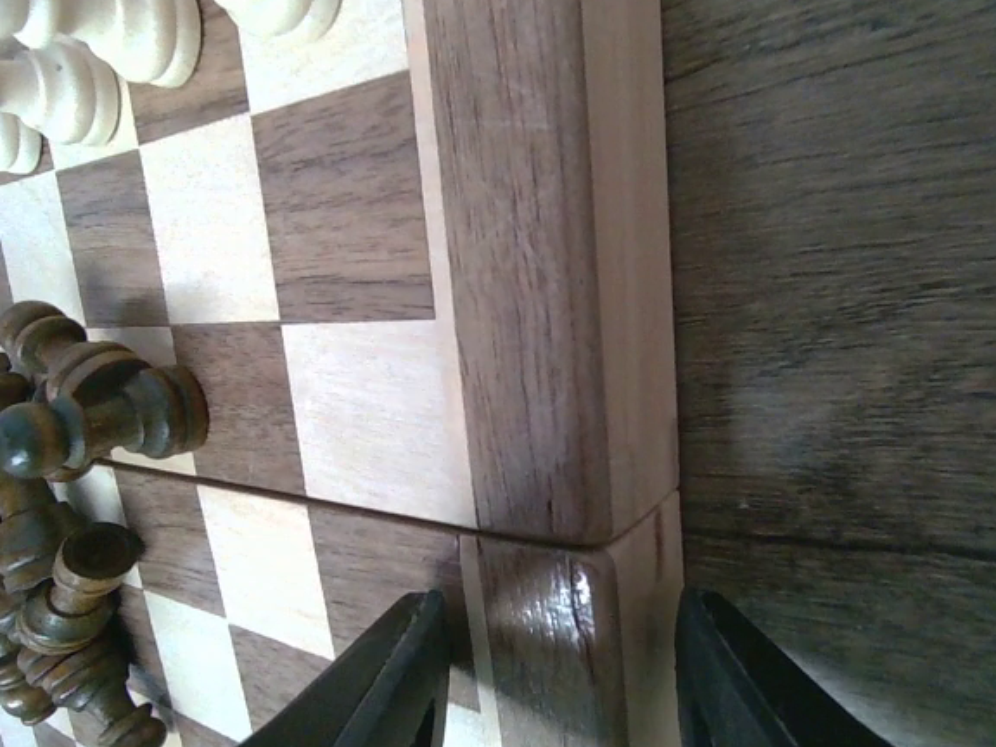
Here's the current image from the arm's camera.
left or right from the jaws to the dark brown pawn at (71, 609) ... Left
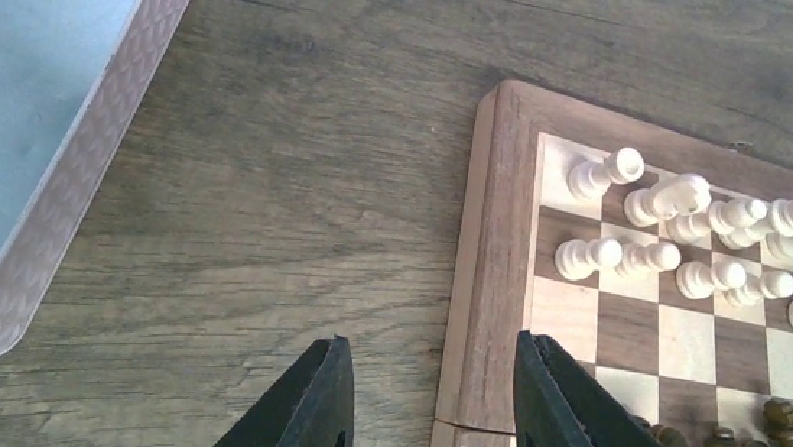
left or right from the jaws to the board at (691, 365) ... Right
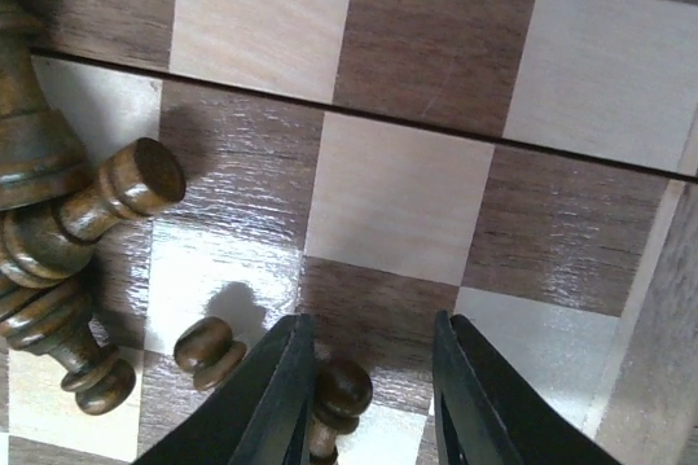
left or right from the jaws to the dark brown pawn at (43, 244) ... Left
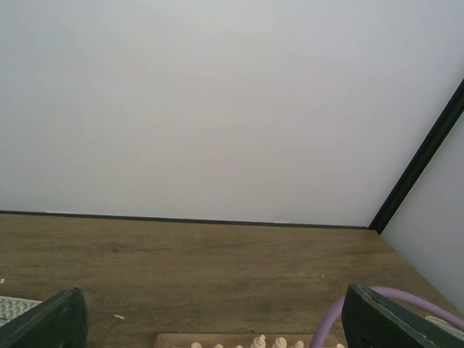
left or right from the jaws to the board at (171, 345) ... Left
